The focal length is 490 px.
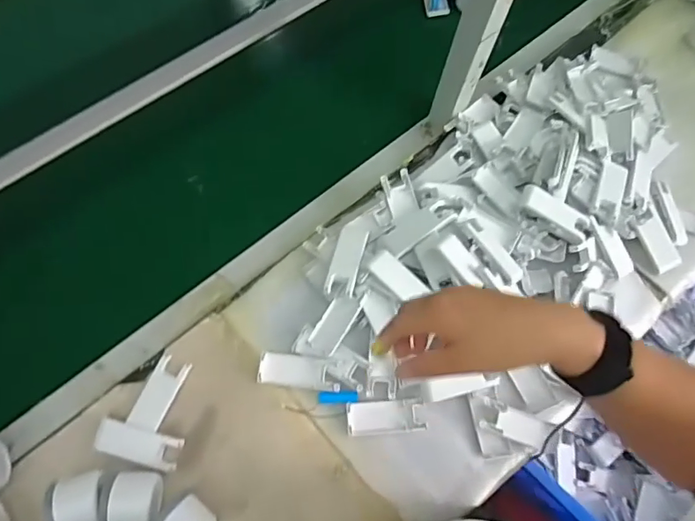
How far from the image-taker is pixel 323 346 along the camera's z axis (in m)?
0.63

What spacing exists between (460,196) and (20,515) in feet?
2.17

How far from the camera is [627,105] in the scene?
0.76m

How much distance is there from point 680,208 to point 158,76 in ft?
2.71

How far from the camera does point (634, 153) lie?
709mm

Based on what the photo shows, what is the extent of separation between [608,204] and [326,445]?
49.5 centimetres

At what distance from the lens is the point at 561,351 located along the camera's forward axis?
1.106ft

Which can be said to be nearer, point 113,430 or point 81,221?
point 113,430

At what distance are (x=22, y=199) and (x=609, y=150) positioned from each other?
2.904ft

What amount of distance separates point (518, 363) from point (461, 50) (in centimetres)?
45.4

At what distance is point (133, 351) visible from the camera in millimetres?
631

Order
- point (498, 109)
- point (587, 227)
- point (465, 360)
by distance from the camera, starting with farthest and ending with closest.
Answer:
point (498, 109) → point (587, 227) → point (465, 360)

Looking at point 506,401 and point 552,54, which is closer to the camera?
point 506,401

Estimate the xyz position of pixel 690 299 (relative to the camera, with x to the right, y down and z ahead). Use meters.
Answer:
(0.579, 0.066, 0.831)

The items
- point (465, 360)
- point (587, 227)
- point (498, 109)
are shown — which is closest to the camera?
point (465, 360)

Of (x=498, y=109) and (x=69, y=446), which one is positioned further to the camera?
(x=498, y=109)

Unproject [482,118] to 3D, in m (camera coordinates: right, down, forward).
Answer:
(0.206, -0.216, 0.751)

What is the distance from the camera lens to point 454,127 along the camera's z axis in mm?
740

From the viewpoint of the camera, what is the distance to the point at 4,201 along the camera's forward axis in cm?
74.5

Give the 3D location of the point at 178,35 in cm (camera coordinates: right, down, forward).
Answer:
(-32.3, -42.9, 94.0)

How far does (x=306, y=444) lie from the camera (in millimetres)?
607

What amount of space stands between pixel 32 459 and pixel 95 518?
0.12m

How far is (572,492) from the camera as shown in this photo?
30.90 inches
